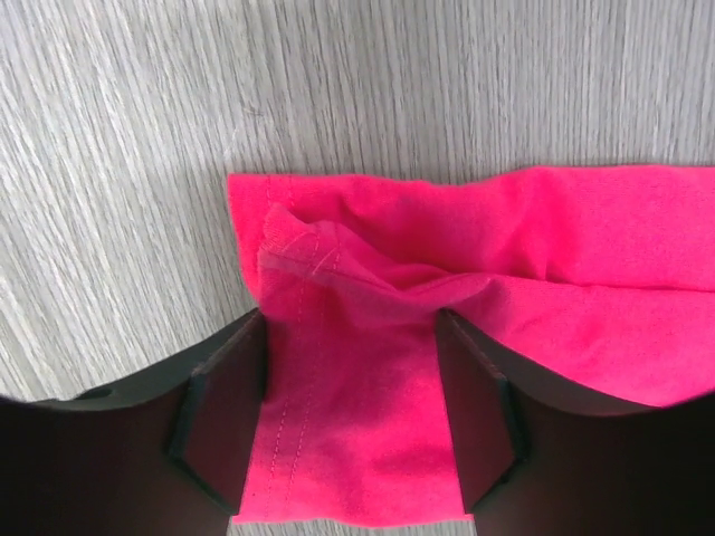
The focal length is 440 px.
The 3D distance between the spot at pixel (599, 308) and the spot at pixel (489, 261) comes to 4.6 cm.
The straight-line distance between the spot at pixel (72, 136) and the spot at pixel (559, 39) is 15.0 cm.
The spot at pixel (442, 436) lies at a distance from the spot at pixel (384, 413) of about 2.7 cm.
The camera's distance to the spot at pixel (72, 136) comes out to 12.5 cm.
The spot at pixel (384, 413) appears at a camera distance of 15.2 cm.
